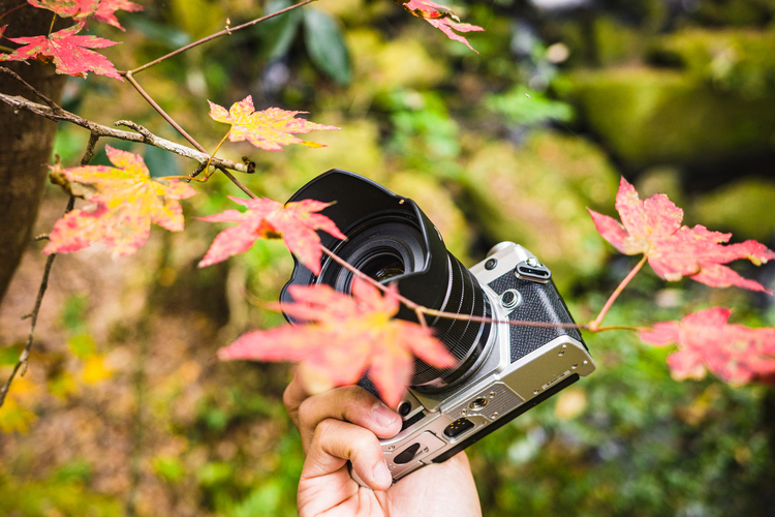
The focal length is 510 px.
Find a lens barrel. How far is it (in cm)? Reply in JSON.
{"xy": [404, 263], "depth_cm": 23.0}
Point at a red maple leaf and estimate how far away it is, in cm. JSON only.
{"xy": [346, 340], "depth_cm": 15.5}
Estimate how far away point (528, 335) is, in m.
0.264
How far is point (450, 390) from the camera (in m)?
0.274
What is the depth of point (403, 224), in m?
0.242
